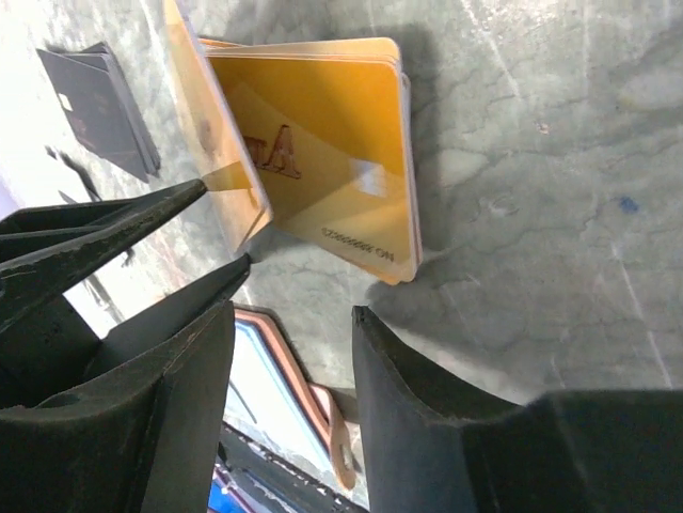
**Estimate the distance from the camera to the spot at (x=141, y=286). Measure in inches.**
around 14.5 in

**How far is the spot at (x=207, y=475) from the spot at (x=202, y=441)? Measure in inches.**
around 0.5 in

**ok so the spot at (x=613, y=43) and the spot at (x=202, y=441), which one is further away from the camera in this shot**
the spot at (x=202, y=441)

